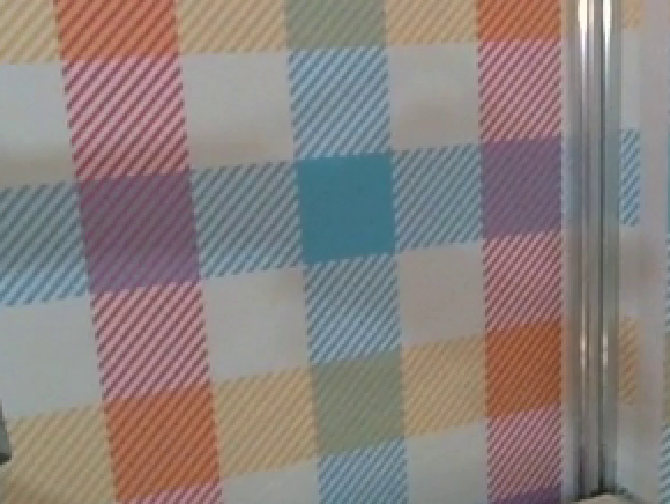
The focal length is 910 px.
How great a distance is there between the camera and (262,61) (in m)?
0.72

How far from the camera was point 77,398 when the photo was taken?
70.4 cm

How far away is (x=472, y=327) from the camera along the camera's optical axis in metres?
0.83

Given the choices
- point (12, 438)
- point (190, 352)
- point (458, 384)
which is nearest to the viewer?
point (12, 438)

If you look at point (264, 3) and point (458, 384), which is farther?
point (458, 384)

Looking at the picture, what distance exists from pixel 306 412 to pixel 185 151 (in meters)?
0.25

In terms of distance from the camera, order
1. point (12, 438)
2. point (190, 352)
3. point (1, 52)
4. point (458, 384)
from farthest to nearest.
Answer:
point (458, 384)
point (190, 352)
point (12, 438)
point (1, 52)

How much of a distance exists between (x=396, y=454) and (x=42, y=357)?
326mm

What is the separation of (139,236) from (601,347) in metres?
0.45

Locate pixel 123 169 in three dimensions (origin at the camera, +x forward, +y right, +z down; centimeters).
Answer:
(69.1, -15.9, -6.1)

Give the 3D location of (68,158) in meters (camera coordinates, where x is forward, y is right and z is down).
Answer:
(0.675, -0.196, -0.068)

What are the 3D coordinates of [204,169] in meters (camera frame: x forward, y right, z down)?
(0.714, -0.101, -0.063)

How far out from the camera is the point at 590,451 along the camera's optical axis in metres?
0.89

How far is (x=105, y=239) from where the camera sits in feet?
2.27

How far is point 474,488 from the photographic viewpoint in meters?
0.86

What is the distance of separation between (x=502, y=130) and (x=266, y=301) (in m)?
0.26

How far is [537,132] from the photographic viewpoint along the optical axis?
825 millimetres

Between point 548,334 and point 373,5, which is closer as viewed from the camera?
point 373,5

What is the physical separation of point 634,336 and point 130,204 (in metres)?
0.47

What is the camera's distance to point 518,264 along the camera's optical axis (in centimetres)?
84.1

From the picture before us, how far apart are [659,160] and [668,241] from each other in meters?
0.07

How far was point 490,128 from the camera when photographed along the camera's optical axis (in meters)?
0.81

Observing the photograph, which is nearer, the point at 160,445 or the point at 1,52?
the point at 1,52
